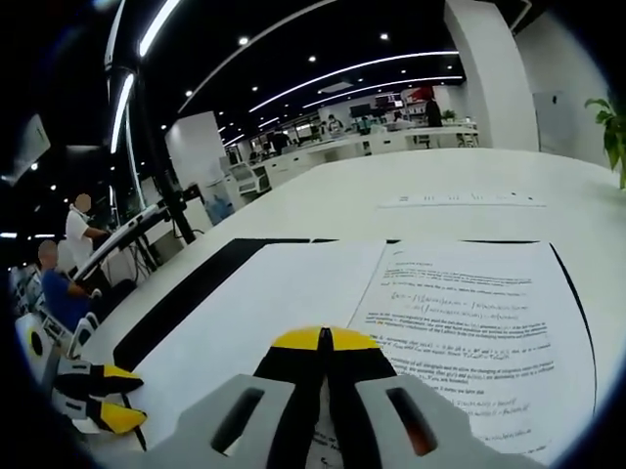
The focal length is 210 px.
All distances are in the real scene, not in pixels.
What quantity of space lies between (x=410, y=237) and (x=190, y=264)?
14.87 inches

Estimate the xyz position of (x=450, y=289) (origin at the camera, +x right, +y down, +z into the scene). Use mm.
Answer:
(94, 36, 126)

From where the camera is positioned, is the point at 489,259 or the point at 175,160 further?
the point at 175,160

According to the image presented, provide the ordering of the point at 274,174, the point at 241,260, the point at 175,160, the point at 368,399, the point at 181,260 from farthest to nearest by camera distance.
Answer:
the point at 175,160 → the point at 274,174 → the point at 181,260 → the point at 241,260 → the point at 368,399

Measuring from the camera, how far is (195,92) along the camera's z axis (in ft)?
8.407

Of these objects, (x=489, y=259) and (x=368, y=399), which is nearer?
(x=368, y=399)

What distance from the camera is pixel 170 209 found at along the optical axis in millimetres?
453

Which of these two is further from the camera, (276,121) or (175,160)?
(276,121)

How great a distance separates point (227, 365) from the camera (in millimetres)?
125

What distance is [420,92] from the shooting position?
14.609 feet

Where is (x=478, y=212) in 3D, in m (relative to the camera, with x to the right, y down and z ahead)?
(0.214, -0.038, 0.220)

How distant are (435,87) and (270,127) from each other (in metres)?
5.134

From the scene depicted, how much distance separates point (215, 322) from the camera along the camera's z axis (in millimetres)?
177

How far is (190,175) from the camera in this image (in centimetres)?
368.9

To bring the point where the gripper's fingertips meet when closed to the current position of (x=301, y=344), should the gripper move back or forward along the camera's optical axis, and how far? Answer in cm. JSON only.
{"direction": "back", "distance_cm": 4.0}

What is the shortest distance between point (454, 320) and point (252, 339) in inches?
5.85

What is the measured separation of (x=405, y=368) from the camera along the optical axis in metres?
0.091

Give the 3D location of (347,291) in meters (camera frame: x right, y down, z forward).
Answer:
(0.022, 0.042, 0.163)

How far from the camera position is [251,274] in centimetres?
24.4

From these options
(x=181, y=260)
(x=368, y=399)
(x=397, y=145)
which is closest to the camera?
(x=368, y=399)

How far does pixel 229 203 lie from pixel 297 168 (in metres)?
1.942

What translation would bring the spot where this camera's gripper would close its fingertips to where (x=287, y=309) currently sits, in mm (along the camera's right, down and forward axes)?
(-33, -2, 43)

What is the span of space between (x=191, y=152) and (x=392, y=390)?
4.979m

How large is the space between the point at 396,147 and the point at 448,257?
2064 millimetres

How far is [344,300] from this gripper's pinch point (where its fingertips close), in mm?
36

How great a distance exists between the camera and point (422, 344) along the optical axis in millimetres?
100

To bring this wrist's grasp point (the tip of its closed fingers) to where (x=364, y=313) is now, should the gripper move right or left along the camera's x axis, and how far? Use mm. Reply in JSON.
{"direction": "right", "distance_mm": 26}
